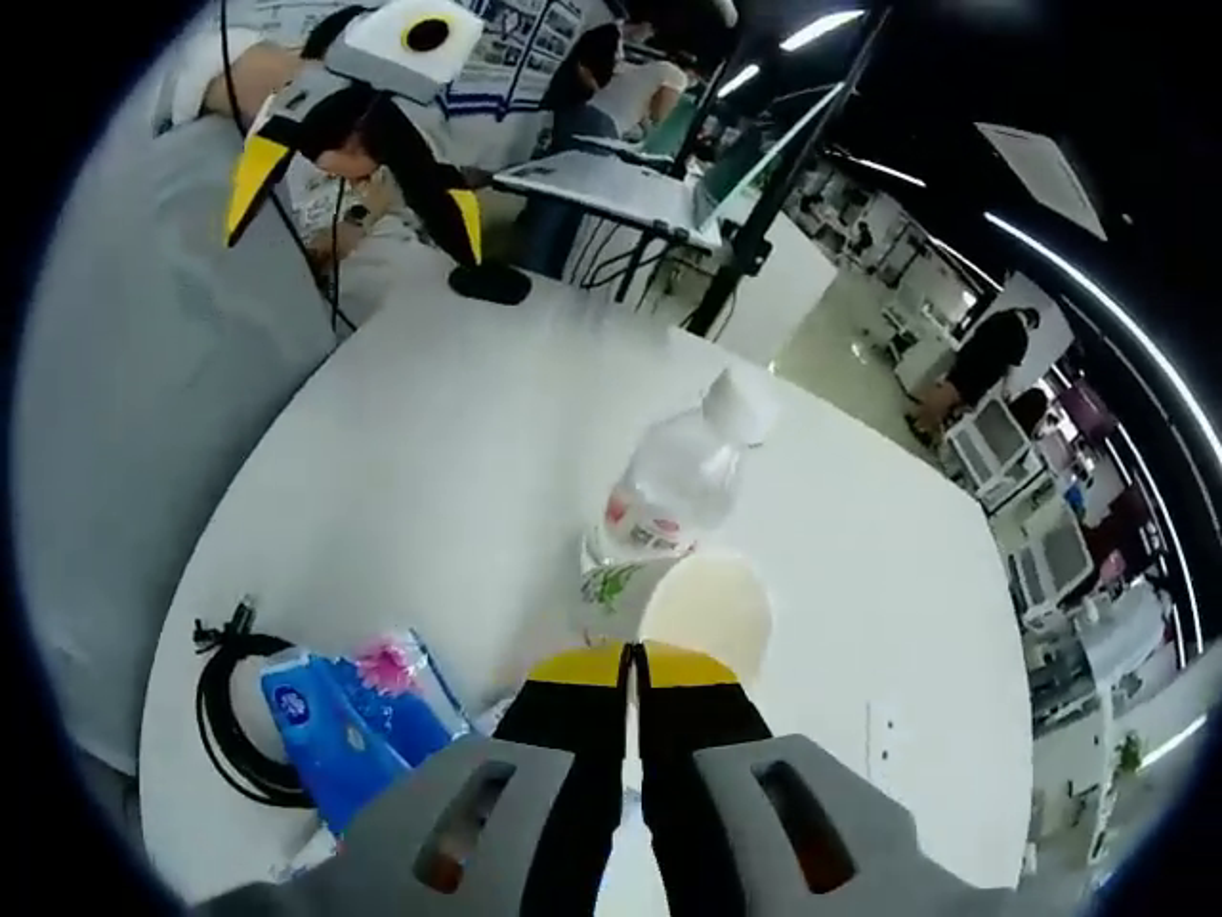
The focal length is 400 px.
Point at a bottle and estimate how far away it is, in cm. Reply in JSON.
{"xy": [676, 491], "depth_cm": 18.2}
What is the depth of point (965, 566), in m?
0.504
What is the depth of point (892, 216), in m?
3.839
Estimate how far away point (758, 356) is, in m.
2.023
